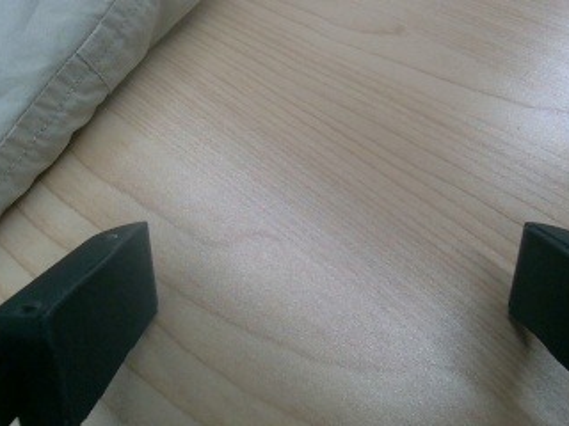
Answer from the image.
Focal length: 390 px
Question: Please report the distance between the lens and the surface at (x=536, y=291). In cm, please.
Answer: 7.6 centimetres

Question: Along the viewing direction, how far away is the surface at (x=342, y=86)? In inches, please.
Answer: 5.2 inches

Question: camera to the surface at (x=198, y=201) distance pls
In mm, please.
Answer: 112 millimetres

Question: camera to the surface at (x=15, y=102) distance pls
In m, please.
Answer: 0.102 metres

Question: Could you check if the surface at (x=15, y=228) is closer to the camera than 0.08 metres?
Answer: No

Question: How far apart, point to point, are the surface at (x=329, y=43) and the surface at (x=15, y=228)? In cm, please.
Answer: 11.7 centimetres

